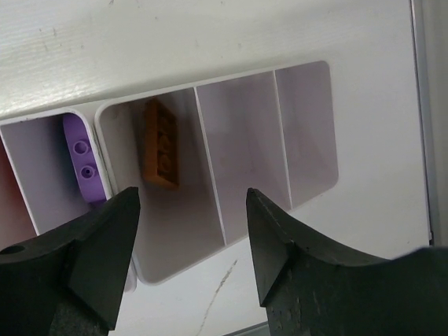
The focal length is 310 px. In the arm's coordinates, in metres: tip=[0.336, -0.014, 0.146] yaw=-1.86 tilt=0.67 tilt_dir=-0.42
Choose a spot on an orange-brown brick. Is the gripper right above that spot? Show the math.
Orange-brown brick: pixel (160, 138)
Where the gripper would land: (183, 149)
Offset right in the picture ≈ -0.018 m
Offset up in the picture ≈ 0.014 m
Picture right, in the arm's axes = (cos(yaw), sin(yaw)) = (cos(-1.86), sin(-1.86)) = (-0.285, -0.958)
Picture up, in the arm's axes = (-sin(yaw), cos(yaw)) = (0.958, -0.285)
Move = offset right × picture right + offset up × picture up = -0.018 × (-0.285, -0.958) + 0.014 × (0.958, -0.285) = (0.019, 0.013) m
New position = tip + move = (0.336, -0.014) + (0.019, 0.013) = (0.355, -0.001) m
Length of the move = √(0.019² + 0.013²) = 0.023 m
Lined up (within 0.02 m)? 0.023 ≥ 0.02, so no
